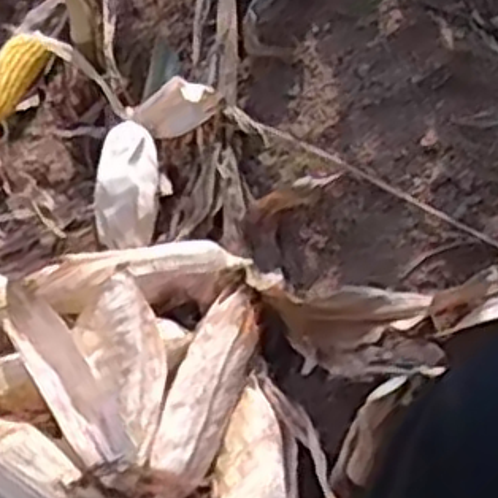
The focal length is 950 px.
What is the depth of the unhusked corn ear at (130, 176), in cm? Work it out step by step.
Endpoints: (126, 119), (126, 248)
Actual size ~ 15.8 cm
Apparent size = 248 - 119 = 129 px
Depth = focal length * actual size / apparent size = 950 * 15.8 / 129 = 116.4 cm
